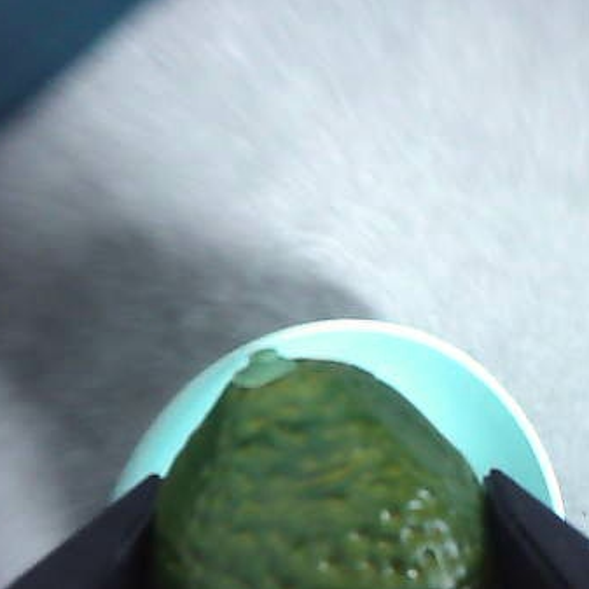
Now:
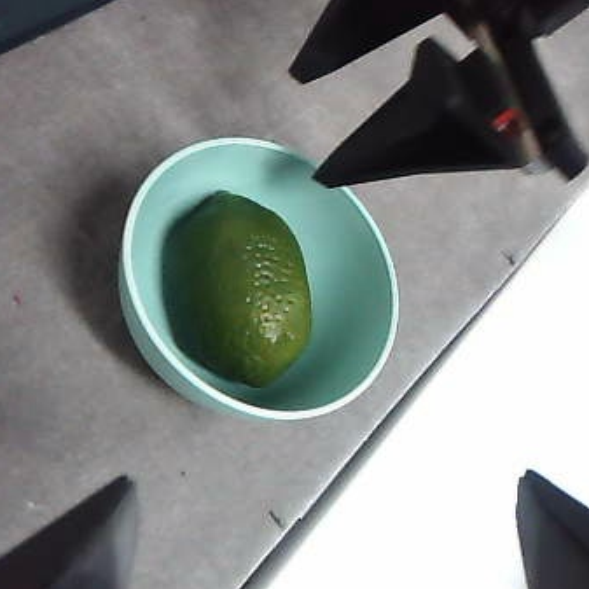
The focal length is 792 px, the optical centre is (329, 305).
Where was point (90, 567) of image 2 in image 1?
on the gripper
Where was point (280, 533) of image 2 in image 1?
out of view
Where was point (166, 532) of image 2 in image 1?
out of view
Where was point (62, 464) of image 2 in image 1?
out of view
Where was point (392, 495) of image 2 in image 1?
out of view
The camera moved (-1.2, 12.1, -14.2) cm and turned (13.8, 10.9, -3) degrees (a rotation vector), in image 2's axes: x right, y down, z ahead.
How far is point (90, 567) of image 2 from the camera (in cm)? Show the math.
Same point in image 1: it moves with the camera, so can't triangulate
Depth ~ 10.1 cm
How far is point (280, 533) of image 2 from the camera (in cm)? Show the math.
Same point in image 1: out of view, so can't triangulate
Depth ~ 34.0 cm
